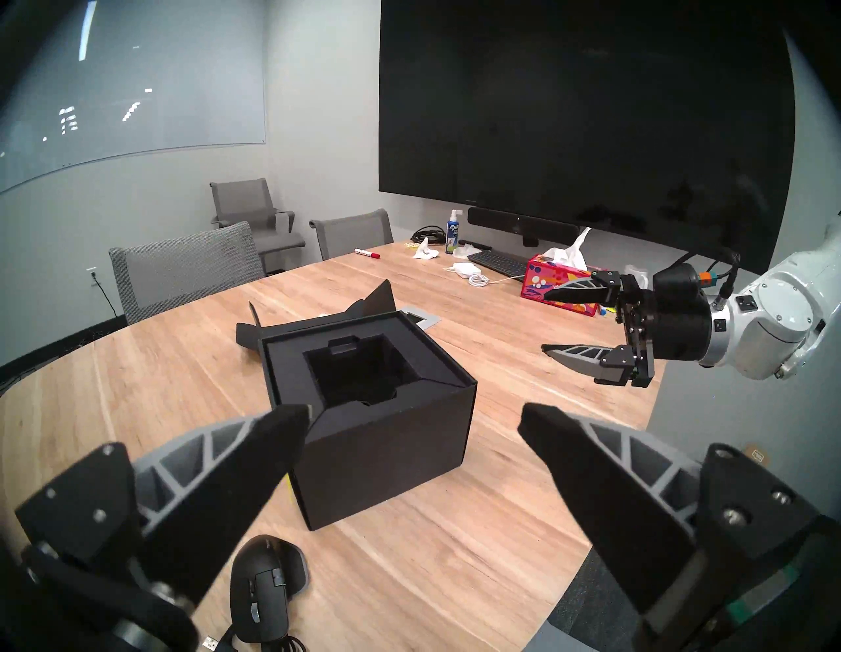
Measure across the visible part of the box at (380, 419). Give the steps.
Physical size ≈ 26.0 cm
Opposite edges: (355, 319), (399, 493)
Size in the image = √((399 - 355)² + (493 - 319)²) = 179 px
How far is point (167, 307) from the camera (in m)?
0.883
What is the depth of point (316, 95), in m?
1.867
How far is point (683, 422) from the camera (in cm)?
117.6
